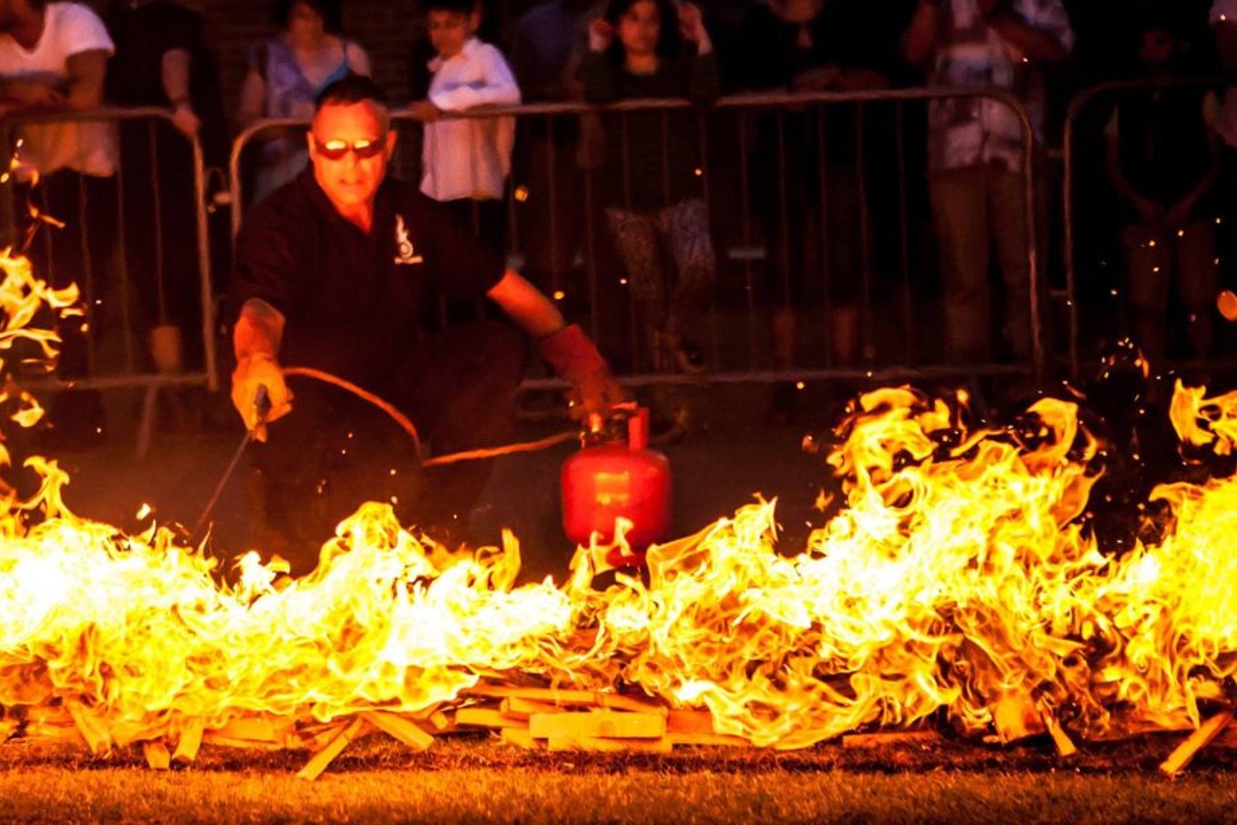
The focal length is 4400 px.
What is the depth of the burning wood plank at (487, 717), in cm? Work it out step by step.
Endpoints: (455, 717), (526, 720)
Physical size: about 16.7 cm
Size in pixels = sqrt((526 - 455)^2 + (720 - 717)^2) = 71 px
Depth = focal length * physical size / size in pixels = 4400 * 16.7 / 71 = 1034.9 cm
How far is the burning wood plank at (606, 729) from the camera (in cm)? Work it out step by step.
Endpoints: (527, 729), (666, 729)
Physical size: about 31.8 cm
Size in pixels = 666 - 527 = 139 px
Depth = focal length * physical size / size in pixels = 4400 * 31.8 / 139 = 1006.6 cm
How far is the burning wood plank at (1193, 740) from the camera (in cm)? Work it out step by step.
Endpoints: (1164, 775), (1230, 710)
Physical size: about 20.2 cm
Size in pixels = sqrt((1230 - 1164)^2 + (775 - 710)^2) = 93 px
Depth = focal length * physical size / size in pixels = 4400 * 20.2 / 93 = 955.7 cm
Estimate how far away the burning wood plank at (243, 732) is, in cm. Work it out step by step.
Endpoints: (205, 730), (290, 735)
Physical size: about 19.7 cm
Size in pixels = sqrt((290 - 205)^2 + (735 - 730)^2) = 85 px
Depth = focal length * physical size / size in pixels = 4400 * 19.7 / 85 = 1019.8 cm
